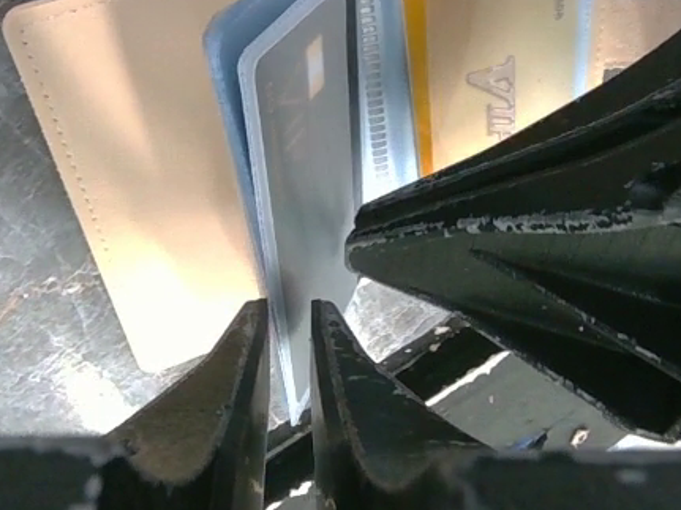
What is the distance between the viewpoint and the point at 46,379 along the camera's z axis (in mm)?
178

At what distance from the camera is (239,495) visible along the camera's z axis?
77 millimetres

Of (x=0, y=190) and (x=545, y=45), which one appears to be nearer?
(x=0, y=190)

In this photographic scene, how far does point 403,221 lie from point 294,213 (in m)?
0.03

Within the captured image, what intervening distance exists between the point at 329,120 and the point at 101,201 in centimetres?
5.8

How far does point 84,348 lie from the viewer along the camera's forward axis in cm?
17.9

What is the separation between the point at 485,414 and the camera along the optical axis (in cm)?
28.7

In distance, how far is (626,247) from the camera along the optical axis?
12.6 cm

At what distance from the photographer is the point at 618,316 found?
5.26 inches

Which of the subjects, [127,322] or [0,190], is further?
[127,322]

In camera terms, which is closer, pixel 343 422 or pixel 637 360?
pixel 343 422

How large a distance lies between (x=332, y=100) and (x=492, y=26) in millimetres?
58

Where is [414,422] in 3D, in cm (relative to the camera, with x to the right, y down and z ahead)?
(0.9, 2.0, 8.5)

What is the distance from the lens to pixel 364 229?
16.2 centimetres

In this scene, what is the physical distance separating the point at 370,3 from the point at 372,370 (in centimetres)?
9.5

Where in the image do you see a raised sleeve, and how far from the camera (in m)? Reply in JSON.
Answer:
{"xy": [226, 40], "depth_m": 0.117}

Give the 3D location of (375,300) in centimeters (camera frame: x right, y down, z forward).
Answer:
(1.1, 1.5, 22.2)

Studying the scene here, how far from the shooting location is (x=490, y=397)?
0.28 meters
